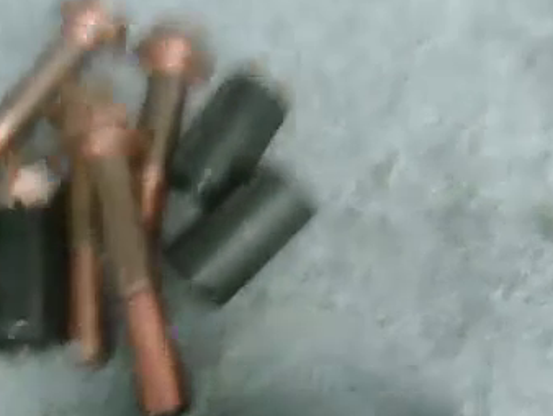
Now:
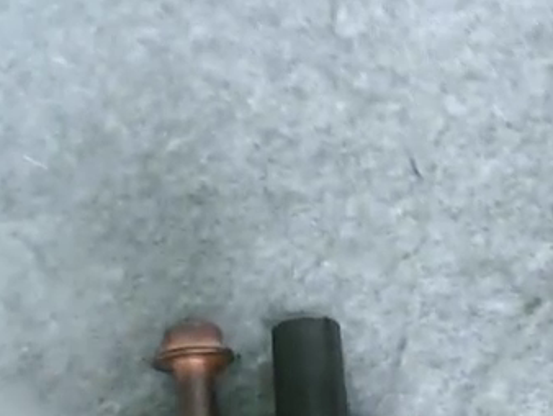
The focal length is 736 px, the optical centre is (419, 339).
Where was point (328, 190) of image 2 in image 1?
out of view
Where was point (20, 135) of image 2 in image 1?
out of view
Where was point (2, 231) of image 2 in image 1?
out of view
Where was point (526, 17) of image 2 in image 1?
out of view
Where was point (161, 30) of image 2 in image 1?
out of view
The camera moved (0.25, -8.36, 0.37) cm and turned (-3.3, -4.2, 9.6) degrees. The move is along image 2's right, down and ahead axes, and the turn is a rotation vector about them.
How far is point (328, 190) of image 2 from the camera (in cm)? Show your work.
Match in image 1: out of view, so can't triangulate
Estimated depth: about 20.7 cm
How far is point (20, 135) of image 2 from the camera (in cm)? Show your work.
Match in image 1: out of view, so can't triangulate
Estimated depth: about 22.7 cm
